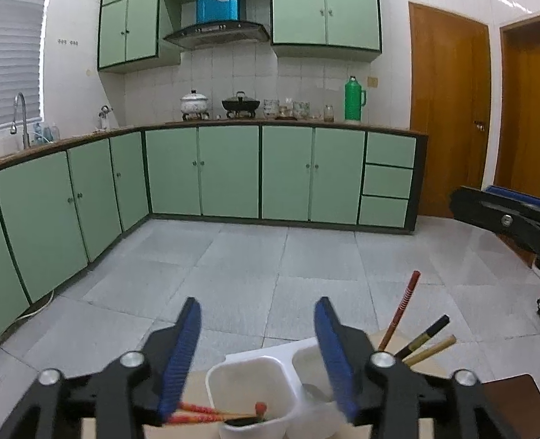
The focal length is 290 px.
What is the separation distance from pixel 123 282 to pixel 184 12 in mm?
2374

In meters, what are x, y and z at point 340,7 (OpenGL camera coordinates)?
(0.511, 1.494, -1.606)

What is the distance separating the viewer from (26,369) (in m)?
0.738

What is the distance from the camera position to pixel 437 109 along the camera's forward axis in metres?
2.132

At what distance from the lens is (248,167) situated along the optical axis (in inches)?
80.76

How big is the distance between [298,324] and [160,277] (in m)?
0.797

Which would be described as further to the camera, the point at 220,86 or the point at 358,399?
the point at 220,86

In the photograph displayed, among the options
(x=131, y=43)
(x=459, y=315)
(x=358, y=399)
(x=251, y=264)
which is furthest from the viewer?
(x=131, y=43)

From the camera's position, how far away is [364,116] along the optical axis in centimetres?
228.5

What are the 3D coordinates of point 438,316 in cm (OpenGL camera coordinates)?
(82.5, -45.6, -118.3)

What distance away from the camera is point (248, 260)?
1.701 metres

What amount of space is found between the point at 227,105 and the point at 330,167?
0.900 metres

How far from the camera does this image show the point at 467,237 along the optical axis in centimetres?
202.8

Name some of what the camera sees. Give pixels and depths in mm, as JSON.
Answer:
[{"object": "red stick", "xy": [401, 310], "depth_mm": 209}, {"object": "white two-cup holder", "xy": [257, 403], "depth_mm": 256}]

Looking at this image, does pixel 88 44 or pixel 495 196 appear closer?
pixel 495 196

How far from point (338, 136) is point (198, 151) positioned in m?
1.003

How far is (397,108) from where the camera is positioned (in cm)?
221.1

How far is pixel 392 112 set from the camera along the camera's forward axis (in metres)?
2.228
